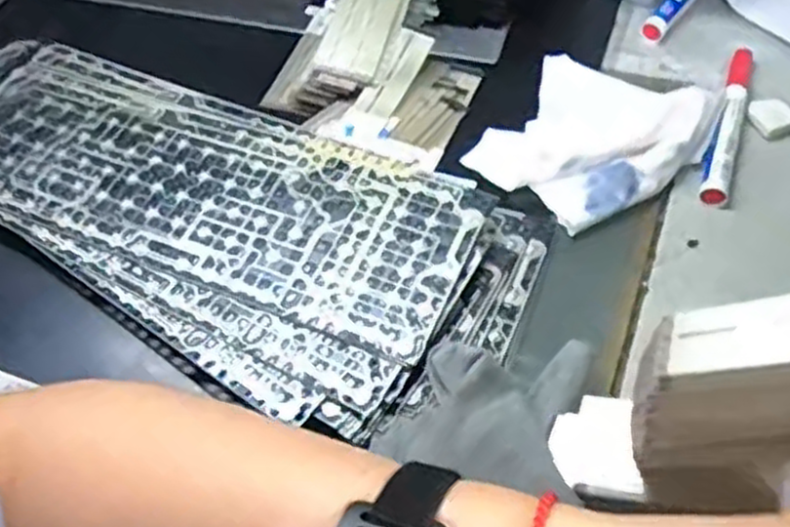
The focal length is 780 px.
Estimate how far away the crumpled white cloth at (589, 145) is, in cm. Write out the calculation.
Edge pixels: (544, 57), (700, 157)
Real span across the view ≈ 11.8 cm
Apparent span = √((700 - 544)² + (157 - 57)²) = 185 px
Distance = focal length × real span / apparent span = 780 × 11.8 / 185 = 49.8 cm
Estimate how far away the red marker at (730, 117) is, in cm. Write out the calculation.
Edge pixels: (743, 47), (710, 206)
Real span across the view ≈ 10.5 cm
Apparent span = √((743 - 710)² + (206 - 47)²) = 162 px
Distance = focal length × real span / apparent span = 780 × 10.5 / 162 = 50.6 cm
